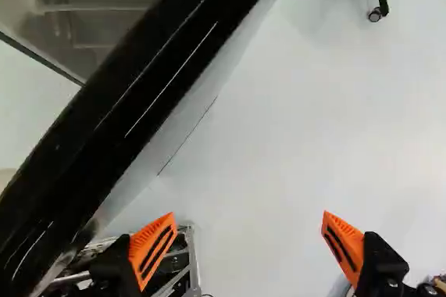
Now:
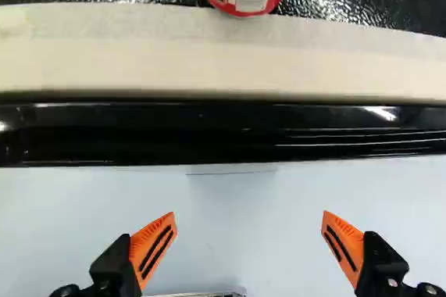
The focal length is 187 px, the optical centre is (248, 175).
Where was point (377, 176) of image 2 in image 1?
[317, 102]
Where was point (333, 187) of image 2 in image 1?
[275, 115]
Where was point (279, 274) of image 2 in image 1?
[227, 206]
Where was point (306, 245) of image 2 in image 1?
[252, 175]
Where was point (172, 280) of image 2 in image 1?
[111, 226]
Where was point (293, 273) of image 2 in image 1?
[241, 204]
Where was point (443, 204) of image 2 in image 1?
[378, 128]
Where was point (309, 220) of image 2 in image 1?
[253, 151]
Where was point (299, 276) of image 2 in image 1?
[248, 205]
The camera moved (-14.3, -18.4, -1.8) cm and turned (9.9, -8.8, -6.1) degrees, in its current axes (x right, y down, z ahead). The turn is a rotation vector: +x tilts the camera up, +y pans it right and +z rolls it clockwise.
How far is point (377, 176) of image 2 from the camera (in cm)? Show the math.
Match in image 1: (317, 102)
Lens distortion: small
Corrected for the turn = (317, 102) rotated by (-9.9, 8.8, 6.1) degrees = (354, 143)
Shift in y = 143 - 176 = -33 px
Pixels from centre = 143 - 175 = -32 px
Depth = (focal length · move down - pixels from centre · move ahead) / shift = (187 · (-18.4) - (-32) · (-1.8)) / (-33) = (-3440.8 - 57.6) / (-33) = -3498.4 / (-33) = 106.0 cm
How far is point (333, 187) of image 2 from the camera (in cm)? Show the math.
Match in image 1: (275, 115)
Lens distortion: small
Corrected for the turn = (275, 115) rotated by (-9.9, 8.8, 6.1) degrees = (308, 152)
Shift in y = 152 - 187 = -35 px
Pixels from centre = 152 - 175 = -23 px
Depth = (focal length · move down - pixels from centre · move ahead) / shift = (187 · (-18.4) - (-23) · (-1.8)) / (-35) = (-3440.8 - 41.4) / (-35) = -3482.2 / (-35) = 99.5 cm
